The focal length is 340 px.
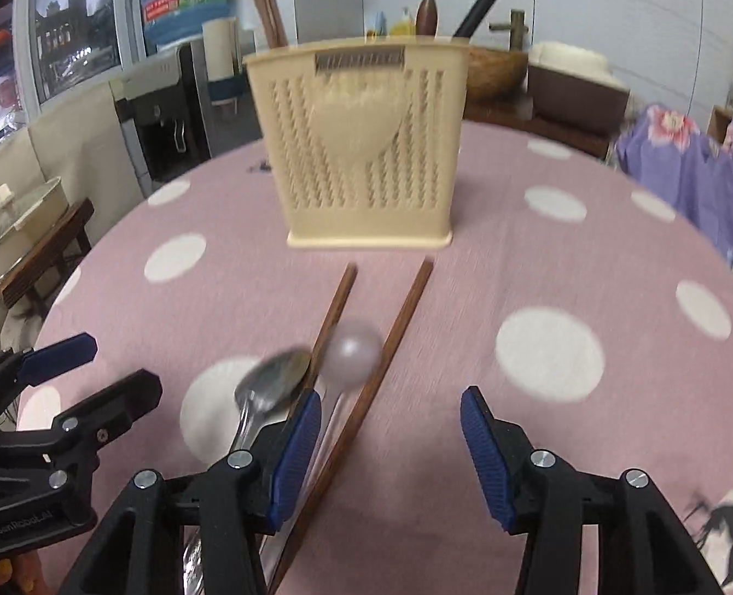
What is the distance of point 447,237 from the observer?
258 millimetres

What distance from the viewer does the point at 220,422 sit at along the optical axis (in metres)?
0.163

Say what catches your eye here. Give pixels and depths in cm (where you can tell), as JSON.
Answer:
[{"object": "clear plastic spoon", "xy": [352, 357]}, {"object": "metal spoon", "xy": [273, 377], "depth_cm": 17.4}]

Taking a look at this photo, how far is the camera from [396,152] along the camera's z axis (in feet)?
0.679

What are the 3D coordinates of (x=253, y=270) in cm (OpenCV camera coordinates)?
(-9.0, -2.2, 25.6)

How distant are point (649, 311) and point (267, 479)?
271mm

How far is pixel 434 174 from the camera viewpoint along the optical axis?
21.6 centimetres

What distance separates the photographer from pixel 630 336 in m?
0.177

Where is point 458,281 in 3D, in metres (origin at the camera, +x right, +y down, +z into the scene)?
(0.063, -0.011, 0.228)

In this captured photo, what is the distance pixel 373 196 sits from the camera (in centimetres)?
23.3

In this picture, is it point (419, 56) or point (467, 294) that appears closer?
point (419, 56)

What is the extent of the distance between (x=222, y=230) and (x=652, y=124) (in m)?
0.829

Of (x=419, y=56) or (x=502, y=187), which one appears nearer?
(x=419, y=56)

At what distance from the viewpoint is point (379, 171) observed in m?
0.217

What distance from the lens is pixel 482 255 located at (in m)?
0.247

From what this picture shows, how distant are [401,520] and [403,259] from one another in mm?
179

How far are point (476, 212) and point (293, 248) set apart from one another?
0.168m

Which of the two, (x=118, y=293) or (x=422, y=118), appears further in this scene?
(x=118, y=293)
